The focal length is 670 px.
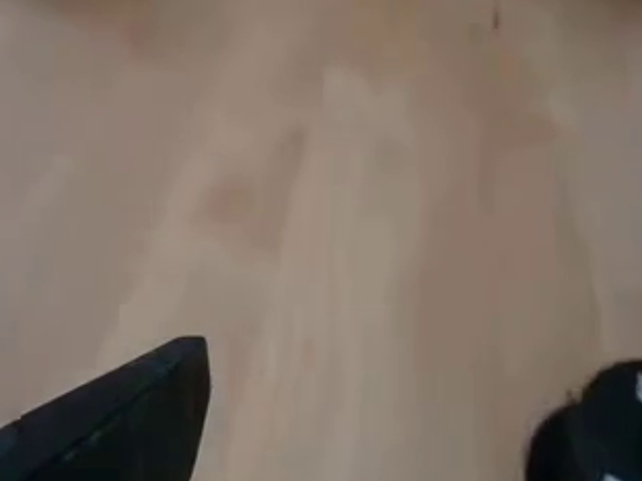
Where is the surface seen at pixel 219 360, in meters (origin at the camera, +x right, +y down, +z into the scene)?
(-0.031, 0.038, 0.212)

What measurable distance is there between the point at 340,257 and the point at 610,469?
11.6cm

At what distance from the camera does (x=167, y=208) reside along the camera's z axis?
246 millimetres

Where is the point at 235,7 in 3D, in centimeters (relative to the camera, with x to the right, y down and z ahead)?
(-4.0, -11.3, 33.0)

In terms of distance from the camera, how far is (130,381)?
0.088 meters

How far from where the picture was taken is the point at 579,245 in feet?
0.912

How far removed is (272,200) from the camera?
0.258m

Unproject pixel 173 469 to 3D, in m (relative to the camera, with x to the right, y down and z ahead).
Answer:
(-0.020, 0.032, 0.094)

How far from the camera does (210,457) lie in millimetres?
193

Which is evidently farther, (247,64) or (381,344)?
(247,64)

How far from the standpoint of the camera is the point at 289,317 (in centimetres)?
22.7

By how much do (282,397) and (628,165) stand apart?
0.717 feet

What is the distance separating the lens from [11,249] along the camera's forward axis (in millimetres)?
222

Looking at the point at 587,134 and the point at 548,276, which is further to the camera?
the point at 587,134

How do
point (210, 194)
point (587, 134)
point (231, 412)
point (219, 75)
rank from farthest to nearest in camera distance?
point (587, 134) → point (219, 75) → point (210, 194) → point (231, 412)

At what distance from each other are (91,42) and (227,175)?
0.090 m

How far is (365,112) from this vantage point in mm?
302

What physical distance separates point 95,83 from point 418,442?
0.189 metres

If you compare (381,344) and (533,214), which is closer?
(381,344)

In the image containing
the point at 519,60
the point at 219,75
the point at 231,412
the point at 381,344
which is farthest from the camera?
the point at 519,60

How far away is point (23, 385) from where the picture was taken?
0.196m

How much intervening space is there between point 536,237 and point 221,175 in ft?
0.433

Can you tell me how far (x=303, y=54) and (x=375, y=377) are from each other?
16.8 cm
